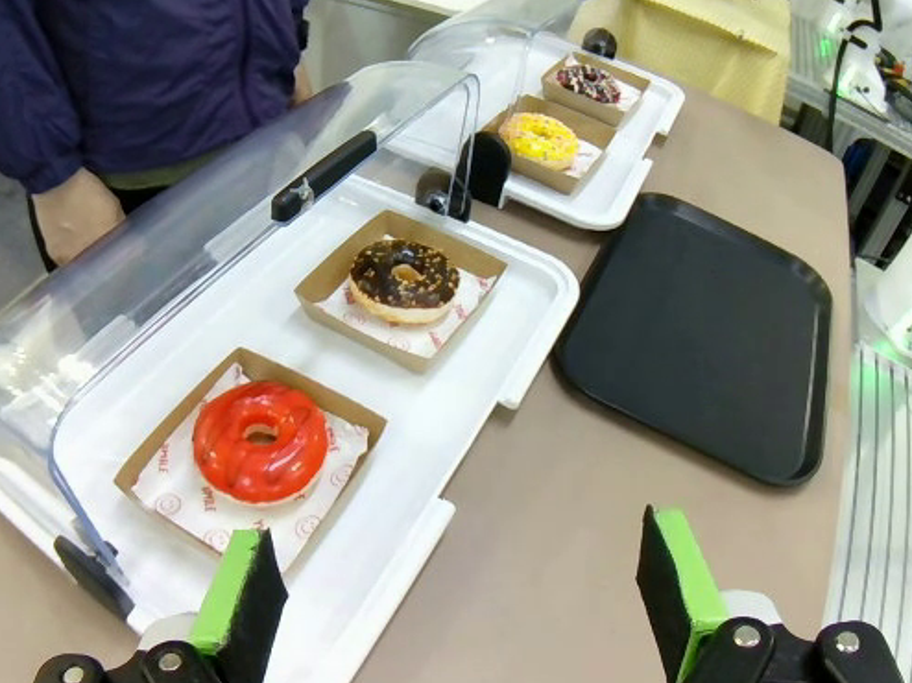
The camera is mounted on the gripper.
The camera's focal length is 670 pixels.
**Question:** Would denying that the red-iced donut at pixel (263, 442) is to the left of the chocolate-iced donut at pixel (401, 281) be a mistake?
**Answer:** yes

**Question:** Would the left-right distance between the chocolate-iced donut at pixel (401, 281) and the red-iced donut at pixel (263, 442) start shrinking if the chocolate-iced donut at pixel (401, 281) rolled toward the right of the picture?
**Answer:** no

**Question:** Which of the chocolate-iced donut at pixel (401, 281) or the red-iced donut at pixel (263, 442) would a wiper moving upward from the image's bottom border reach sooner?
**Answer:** the red-iced donut

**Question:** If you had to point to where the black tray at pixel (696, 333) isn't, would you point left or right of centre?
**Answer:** left

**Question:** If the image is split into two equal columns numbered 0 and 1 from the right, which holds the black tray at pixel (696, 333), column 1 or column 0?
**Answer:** column 0

